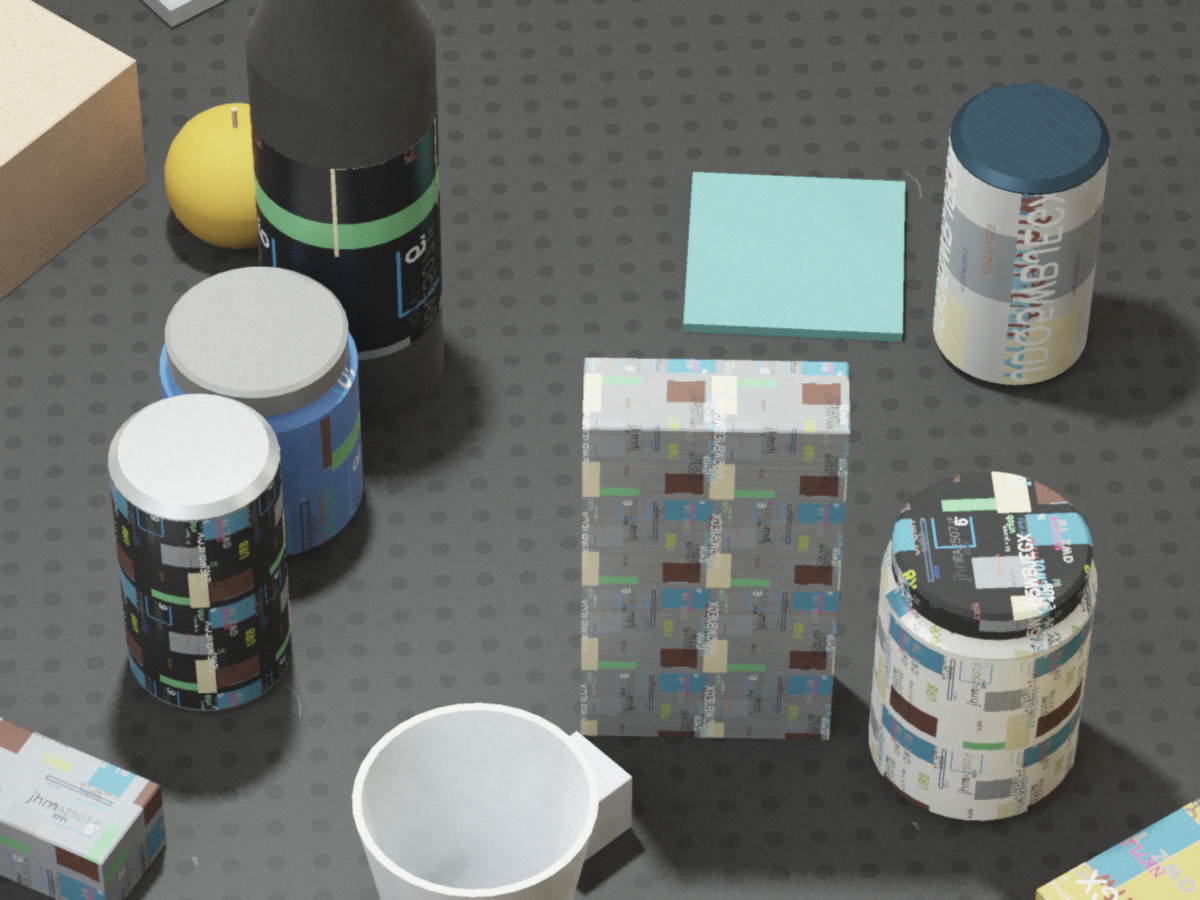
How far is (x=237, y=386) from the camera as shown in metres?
1.82

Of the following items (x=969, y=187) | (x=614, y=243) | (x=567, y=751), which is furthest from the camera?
(x=614, y=243)

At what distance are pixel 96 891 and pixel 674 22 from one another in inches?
22.21

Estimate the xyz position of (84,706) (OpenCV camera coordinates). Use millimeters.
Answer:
(-206, 103, 1842)

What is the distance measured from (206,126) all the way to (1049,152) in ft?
1.21

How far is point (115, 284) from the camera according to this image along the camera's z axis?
2004mm

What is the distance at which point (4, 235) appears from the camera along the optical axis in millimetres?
1975

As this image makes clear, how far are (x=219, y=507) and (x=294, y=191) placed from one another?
162 millimetres

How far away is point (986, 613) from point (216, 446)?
0.30 metres

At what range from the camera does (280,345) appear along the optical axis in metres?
1.84

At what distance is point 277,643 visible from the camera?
183.2cm

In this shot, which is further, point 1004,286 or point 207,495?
point 1004,286

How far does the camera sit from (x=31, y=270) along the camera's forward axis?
6.577ft

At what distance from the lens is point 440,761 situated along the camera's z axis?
174.7 centimetres

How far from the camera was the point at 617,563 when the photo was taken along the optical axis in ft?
5.76

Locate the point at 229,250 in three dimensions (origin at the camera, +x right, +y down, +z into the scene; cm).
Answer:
(-16.2, -8.7, 201.9)

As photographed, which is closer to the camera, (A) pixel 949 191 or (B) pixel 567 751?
(B) pixel 567 751

